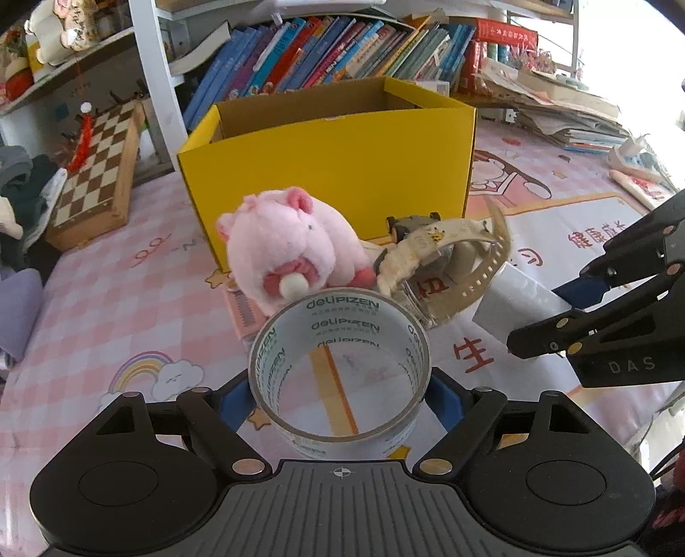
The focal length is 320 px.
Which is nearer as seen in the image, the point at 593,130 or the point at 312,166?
the point at 312,166

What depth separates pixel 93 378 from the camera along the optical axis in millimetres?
202

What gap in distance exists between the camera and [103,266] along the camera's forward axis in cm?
31.0

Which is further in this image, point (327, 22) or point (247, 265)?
point (327, 22)

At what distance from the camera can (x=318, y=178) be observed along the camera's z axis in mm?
232

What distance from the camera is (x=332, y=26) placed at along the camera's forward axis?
44.8cm

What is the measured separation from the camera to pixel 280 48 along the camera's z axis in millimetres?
457

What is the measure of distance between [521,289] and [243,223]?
150 mm

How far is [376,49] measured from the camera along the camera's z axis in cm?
50.2

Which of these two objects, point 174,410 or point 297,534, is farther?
point 174,410

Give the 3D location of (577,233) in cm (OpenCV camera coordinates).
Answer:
(26.1, -6.9, 28.1)

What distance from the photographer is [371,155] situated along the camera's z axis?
0.228 meters

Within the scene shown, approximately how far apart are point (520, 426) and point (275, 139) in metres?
0.217

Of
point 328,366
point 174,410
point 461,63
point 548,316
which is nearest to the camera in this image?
point 174,410

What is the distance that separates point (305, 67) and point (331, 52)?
0.197ft

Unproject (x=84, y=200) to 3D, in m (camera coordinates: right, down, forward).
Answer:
(-0.376, -0.138, 0.336)

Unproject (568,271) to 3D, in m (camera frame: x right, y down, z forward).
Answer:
(0.207, -0.022, 0.242)

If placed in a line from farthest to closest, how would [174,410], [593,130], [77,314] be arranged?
1. [593,130]
2. [77,314]
3. [174,410]

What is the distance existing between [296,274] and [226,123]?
32.0cm

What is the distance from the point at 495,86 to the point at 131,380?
2.308 feet

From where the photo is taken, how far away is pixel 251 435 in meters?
0.172

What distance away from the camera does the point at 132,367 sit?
0.208 m

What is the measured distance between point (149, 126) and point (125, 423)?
62.4 cm
